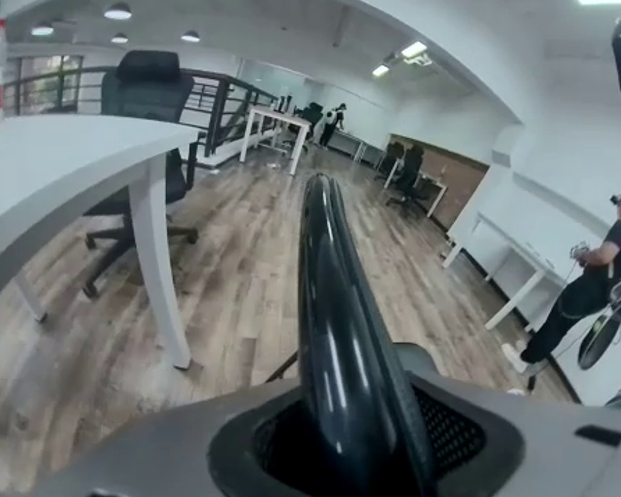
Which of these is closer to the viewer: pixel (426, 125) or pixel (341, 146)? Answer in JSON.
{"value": "pixel (426, 125)"}
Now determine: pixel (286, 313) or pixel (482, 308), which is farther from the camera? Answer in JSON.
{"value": "pixel (482, 308)"}
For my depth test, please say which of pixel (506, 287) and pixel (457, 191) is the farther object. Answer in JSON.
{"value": "pixel (457, 191)"}
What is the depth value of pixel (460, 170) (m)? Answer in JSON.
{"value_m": 3.32}
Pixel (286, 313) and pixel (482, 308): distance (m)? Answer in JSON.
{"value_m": 1.99}
